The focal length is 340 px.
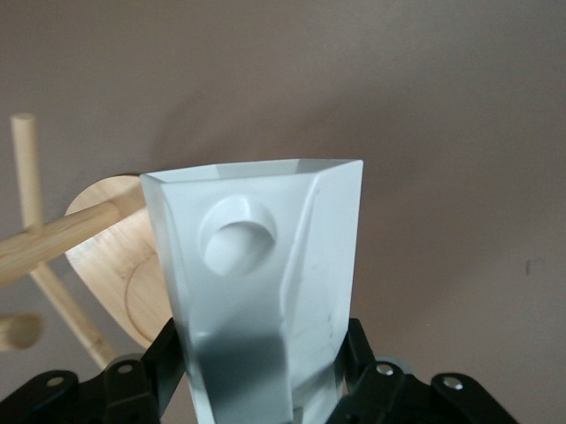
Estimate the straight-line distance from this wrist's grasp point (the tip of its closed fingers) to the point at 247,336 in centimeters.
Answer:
6.0

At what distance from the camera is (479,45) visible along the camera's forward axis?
36.9cm

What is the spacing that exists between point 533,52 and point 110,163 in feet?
1.548

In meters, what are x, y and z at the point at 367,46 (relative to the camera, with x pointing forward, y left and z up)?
(0.355, -0.085, 0.177)

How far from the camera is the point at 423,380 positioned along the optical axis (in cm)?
43.7

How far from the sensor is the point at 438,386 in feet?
0.335

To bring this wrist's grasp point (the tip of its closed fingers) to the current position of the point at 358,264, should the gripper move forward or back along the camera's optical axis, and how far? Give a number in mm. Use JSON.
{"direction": "forward", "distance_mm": 233}

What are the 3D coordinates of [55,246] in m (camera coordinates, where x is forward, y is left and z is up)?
(0.225, 0.153, -0.020)

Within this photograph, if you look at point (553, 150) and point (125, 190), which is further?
point (553, 150)

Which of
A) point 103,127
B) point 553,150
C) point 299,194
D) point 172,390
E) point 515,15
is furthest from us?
point 553,150

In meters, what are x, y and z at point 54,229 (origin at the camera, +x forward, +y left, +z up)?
(0.230, 0.156, -0.009)

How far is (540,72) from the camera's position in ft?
1.258

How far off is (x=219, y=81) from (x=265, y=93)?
47 millimetres

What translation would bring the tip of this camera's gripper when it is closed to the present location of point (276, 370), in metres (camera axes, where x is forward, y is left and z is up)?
(-0.050, -0.007, 0.010)

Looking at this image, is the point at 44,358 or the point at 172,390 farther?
the point at 44,358

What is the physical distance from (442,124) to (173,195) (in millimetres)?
365

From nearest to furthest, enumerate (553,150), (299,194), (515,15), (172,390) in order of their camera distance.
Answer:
(299,194) → (172,390) → (515,15) → (553,150)

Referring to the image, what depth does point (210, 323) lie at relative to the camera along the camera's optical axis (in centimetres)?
10.6

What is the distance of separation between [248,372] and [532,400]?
1.750 ft

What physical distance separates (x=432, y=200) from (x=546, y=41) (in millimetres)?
214

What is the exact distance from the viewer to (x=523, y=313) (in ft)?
1.434

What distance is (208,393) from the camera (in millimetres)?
116

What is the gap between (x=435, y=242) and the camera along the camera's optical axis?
1.326 feet

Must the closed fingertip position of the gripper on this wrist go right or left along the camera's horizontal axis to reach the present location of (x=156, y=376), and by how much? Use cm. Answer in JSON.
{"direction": "left", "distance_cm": 3.4}

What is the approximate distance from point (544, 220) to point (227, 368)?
45.6 centimetres

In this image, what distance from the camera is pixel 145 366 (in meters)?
0.115

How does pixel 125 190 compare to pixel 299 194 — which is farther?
pixel 125 190
